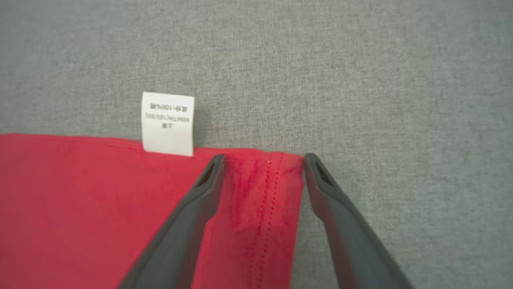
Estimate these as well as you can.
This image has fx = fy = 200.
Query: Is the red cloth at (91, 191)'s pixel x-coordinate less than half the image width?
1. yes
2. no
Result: 1. yes
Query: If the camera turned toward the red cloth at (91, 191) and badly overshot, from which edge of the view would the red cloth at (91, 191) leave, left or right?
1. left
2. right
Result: 2. right
